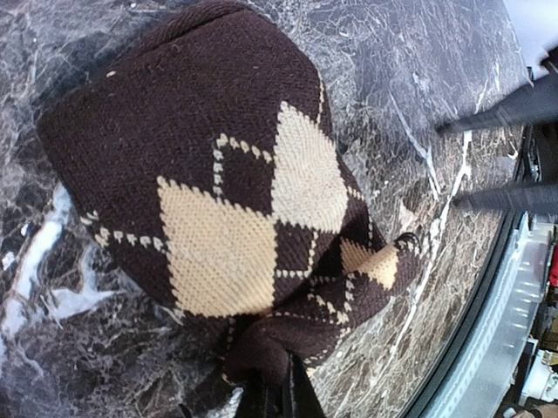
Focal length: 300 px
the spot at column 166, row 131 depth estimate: 67mm.
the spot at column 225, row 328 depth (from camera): 82mm.
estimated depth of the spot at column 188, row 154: 70mm.
